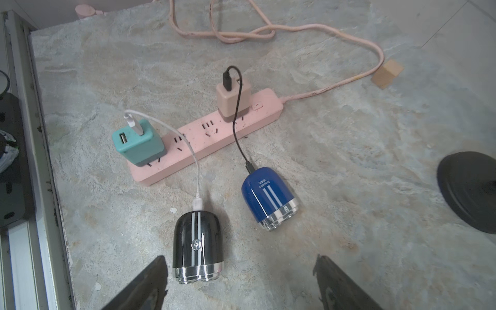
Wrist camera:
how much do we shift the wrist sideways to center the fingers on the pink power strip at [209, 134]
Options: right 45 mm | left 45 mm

left 45 mm

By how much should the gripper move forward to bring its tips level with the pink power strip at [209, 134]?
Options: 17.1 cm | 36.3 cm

17.1 cm

